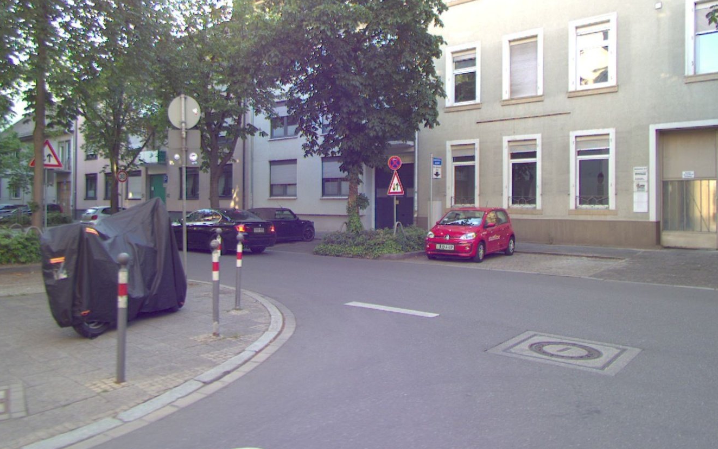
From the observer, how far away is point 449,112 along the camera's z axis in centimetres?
2175

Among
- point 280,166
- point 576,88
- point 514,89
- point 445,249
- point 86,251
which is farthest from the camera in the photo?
point 280,166

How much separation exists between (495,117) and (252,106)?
1070 cm

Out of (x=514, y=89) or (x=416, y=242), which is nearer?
(x=416, y=242)

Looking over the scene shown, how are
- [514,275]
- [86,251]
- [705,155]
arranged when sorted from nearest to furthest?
[86,251]
[514,275]
[705,155]

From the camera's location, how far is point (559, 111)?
19.1 meters

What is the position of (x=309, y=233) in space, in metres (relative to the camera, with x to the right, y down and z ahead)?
(-2.13, 0.35, 22.59)

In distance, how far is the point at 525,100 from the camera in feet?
65.2

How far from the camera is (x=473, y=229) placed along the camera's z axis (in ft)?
49.5

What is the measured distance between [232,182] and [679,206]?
21.3 meters

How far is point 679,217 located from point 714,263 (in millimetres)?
4334

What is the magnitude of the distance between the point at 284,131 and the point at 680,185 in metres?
17.6

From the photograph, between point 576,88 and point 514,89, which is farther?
point 514,89

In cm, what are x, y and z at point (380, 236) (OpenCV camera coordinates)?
(62, 34, 1616)

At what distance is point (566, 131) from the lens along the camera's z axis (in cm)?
1905

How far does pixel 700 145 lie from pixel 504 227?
21.8 ft

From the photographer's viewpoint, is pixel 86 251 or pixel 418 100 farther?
pixel 418 100

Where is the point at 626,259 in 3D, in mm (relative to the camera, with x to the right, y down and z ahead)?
(6862, 858, 14282)

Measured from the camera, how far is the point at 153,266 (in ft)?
22.2

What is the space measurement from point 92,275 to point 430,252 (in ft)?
37.1

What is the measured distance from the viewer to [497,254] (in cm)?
1585

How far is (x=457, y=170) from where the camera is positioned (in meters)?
25.2

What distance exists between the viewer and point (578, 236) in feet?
62.2
